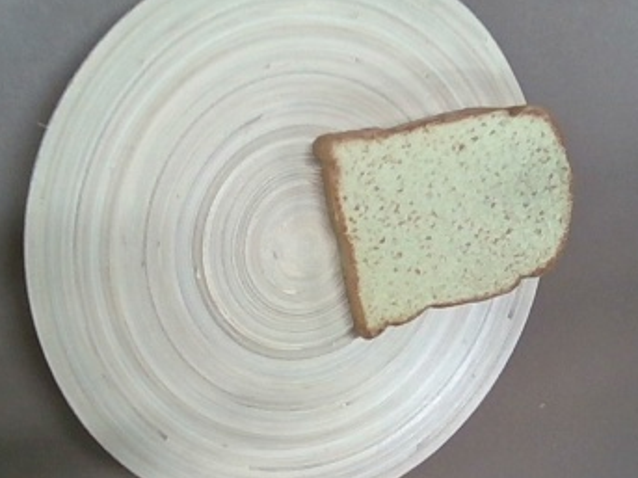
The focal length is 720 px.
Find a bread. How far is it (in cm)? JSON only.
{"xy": [449, 220], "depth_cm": 41.1}
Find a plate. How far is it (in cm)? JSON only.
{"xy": [242, 410], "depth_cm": 39.9}
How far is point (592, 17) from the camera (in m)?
0.480
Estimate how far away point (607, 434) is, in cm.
59.2
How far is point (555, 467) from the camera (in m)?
0.570
